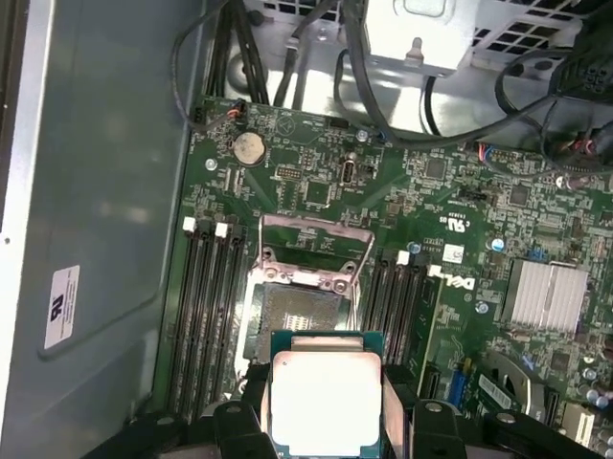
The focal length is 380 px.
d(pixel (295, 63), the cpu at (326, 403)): 221 millimeters.
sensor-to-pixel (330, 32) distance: 259 millimeters.
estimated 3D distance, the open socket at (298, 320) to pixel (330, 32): 198 millimeters.
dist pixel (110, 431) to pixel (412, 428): 203 millimeters.
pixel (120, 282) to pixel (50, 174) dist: 82 millimeters.
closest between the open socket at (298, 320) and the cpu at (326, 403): The cpu.
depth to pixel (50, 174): 128 millimeters.
